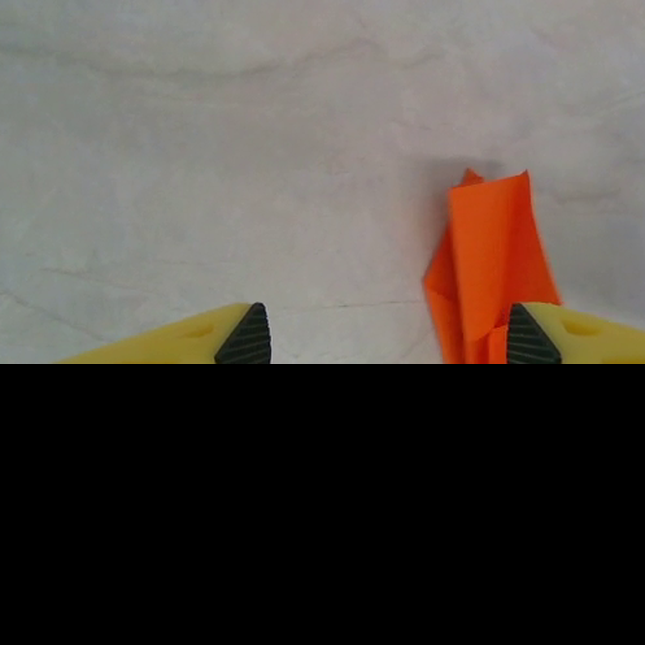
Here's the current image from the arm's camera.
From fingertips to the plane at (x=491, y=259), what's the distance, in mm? 252 millimetres
